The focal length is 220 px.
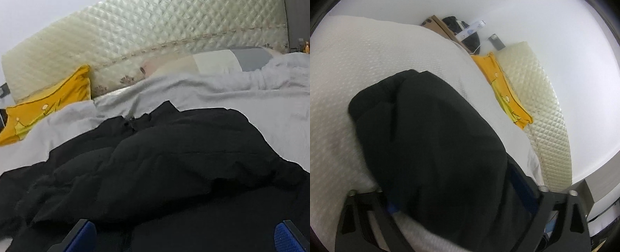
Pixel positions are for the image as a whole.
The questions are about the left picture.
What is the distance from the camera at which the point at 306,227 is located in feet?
0.63

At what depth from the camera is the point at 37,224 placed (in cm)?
29.2

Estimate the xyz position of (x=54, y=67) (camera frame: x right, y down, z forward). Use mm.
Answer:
(-586, -356, 1124)

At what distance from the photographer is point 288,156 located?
0.35 metres

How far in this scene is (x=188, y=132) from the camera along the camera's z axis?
1.011 feet

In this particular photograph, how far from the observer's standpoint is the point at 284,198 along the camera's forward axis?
9.65 inches

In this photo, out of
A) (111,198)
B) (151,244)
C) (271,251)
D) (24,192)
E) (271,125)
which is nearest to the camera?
(271,251)

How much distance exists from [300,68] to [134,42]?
2.659ft

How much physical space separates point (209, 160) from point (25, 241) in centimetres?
33.9

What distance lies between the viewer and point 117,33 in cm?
107.1

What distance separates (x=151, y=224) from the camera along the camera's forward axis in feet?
0.85

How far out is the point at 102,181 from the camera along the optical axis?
0.28 metres

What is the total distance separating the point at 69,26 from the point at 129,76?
468mm

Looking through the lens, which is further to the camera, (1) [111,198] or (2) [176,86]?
(2) [176,86]

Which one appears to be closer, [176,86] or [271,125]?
[271,125]

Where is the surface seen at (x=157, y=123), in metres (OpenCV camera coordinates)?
(0.007, -0.006, 0.499)

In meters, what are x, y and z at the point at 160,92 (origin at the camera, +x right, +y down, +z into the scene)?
(0.015, -0.108, 0.679)

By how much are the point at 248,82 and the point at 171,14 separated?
628 millimetres

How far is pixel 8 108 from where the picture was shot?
1131 mm

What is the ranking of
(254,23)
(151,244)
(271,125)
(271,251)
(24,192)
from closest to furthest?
(271,251) < (151,244) < (24,192) < (271,125) < (254,23)

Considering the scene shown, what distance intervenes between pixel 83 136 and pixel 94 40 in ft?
2.50

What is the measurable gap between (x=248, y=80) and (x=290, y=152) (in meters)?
0.34

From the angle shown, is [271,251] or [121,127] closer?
[271,251]
